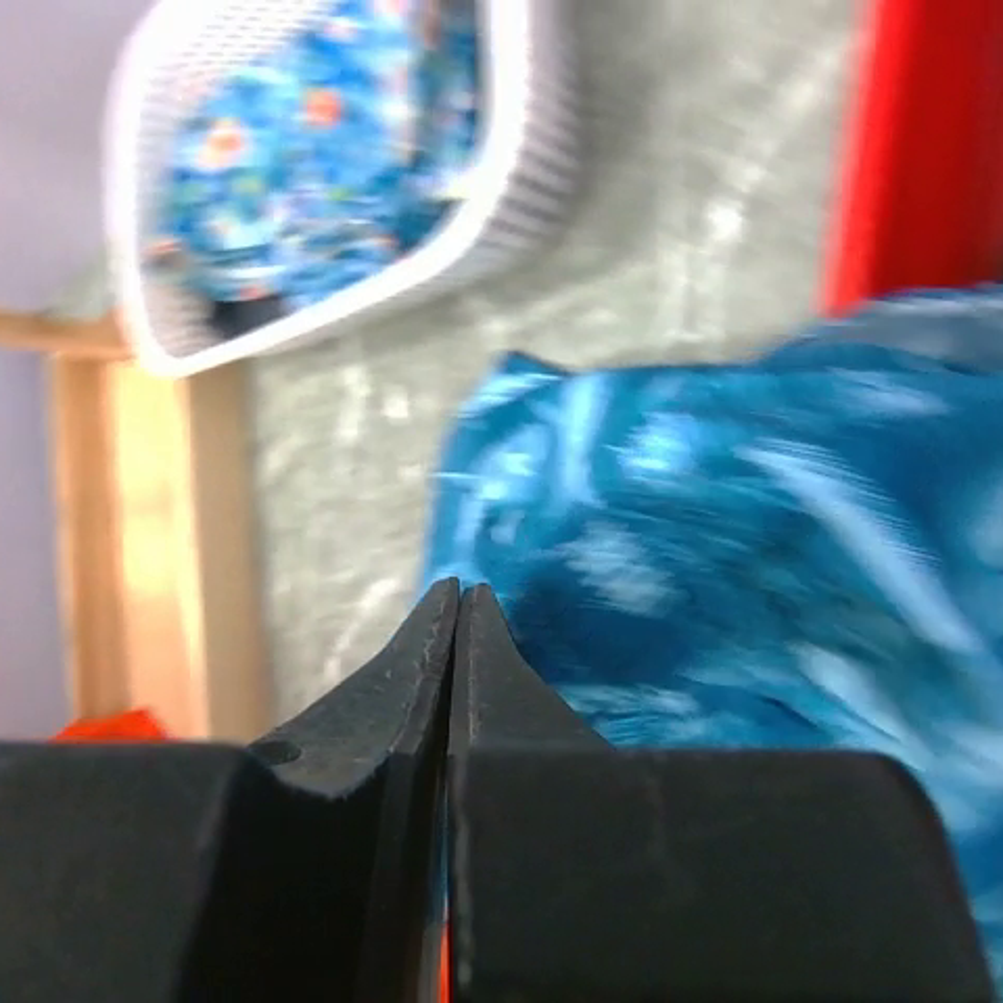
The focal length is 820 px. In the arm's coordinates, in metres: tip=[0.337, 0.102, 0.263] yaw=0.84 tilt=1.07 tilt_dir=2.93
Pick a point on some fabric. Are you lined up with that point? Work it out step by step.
Fabric: at (318, 166)
Where the gripper would land if it went straight down: (894, 538)
Offset right in the picture ≈ -0.319 m
Offset up in the picture ≈ 0.221 m
Picture right, in the arm's axes = (cos(yaw), sin(yaw)) = (cos(0.84), sin(0.84)) = (0.667, 0.745)
Picture up, in the arm's axes = (-sin(yaw), cos(yaw)) = (-0.745, 0.667)
Move = offset right * picture right + offset up * picture up = -0.319 * (0.667, 0.745) + 0.221 * (-0.745, 0.667) = (-0.377, -0.090) m
Target = tip + move = (0.337, 0.102) + (-0.377, -0.090) = (-0.040, 0.012) m
Distance to move = sqrt((-0.377)^2 + (-0.090)^2) = 0.388 m
Lined up (within 0.02 m)? 0.388 >= 0.02, so no
